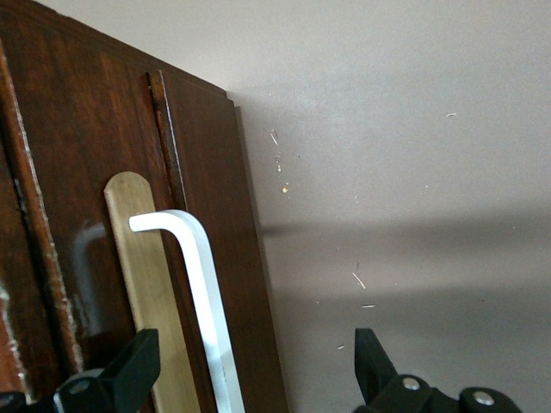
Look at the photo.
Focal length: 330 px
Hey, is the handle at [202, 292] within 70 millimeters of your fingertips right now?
Yes
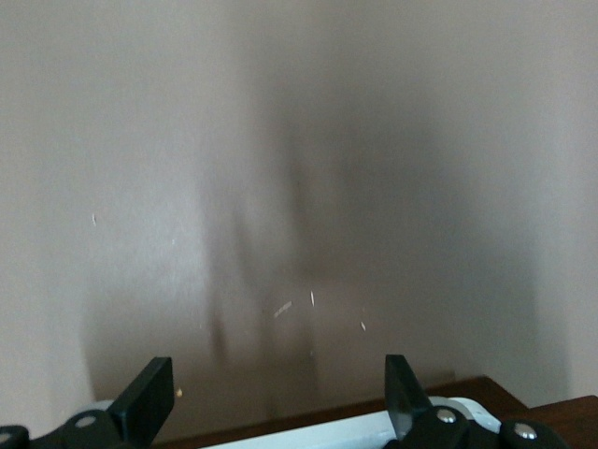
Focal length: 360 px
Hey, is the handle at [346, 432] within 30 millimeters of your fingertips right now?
No
